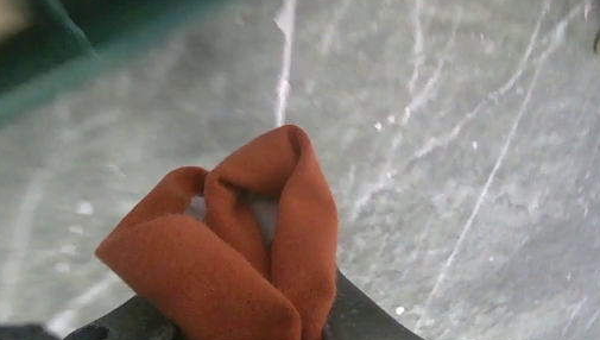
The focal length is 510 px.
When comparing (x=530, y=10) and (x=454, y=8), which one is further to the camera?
(x=530, y=10)

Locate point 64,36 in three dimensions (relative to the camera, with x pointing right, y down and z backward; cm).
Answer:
(-7.1, -4.0, -15.3)

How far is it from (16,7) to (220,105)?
110 millimetres

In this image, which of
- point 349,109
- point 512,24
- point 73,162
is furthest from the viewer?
point 512,24

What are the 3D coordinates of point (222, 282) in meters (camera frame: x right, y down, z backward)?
(-0.013, 0.019, -0.085)

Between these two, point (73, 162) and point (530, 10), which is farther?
point (530, 10)

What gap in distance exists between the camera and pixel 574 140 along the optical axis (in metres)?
0.436

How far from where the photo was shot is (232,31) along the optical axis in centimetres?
25.0

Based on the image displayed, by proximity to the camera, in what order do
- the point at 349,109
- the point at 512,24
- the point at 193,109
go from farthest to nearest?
the point at 512,24 → the point at 349,109 → the point at 193,109

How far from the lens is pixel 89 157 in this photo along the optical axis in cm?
23.1

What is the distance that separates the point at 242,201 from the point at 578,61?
1.267 feet

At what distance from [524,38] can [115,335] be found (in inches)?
14.34

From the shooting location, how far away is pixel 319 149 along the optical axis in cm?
29.7

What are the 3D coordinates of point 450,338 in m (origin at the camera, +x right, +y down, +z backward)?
(0.124, 0.139, -0.422)

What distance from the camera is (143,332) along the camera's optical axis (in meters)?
0.075

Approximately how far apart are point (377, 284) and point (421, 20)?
0.176 metres

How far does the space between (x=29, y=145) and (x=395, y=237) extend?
9.19 inches

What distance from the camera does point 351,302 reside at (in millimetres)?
90

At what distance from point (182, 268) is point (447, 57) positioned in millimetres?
283

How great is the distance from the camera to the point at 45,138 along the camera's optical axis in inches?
8.61

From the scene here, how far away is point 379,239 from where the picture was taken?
1.130 feet

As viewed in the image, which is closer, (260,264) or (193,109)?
(260,264)

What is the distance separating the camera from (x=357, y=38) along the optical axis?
11.41 inches
